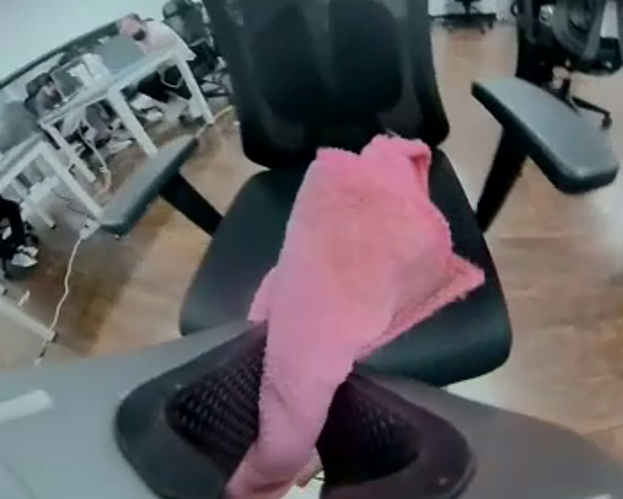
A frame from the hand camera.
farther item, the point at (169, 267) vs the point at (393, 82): the point at (169, 267)
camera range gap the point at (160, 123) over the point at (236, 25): 79.7 inches
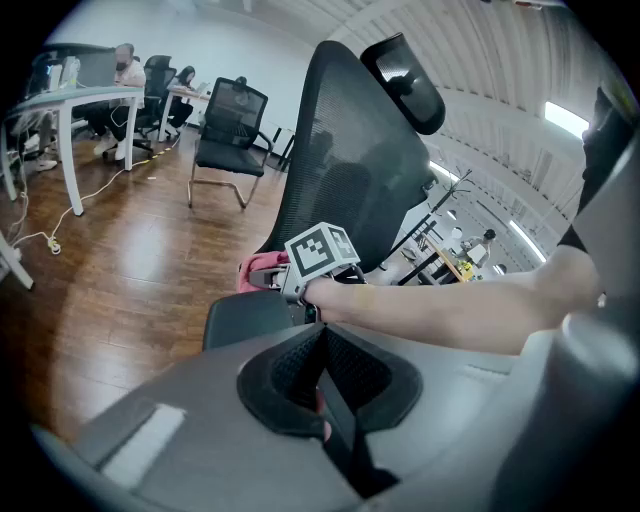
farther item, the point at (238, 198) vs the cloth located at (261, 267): the point at (238, 198)
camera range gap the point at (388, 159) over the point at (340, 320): 4.6 inches
